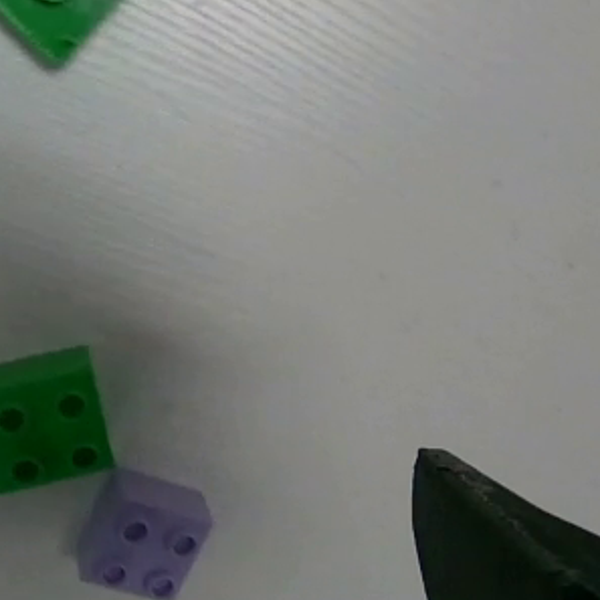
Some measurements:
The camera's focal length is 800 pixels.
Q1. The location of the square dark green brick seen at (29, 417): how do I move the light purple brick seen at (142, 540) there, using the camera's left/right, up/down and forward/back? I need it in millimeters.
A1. left: 28 millimeters, up: 38 millimeters, back: 23 millimeters

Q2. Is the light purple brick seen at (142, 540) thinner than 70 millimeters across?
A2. yes

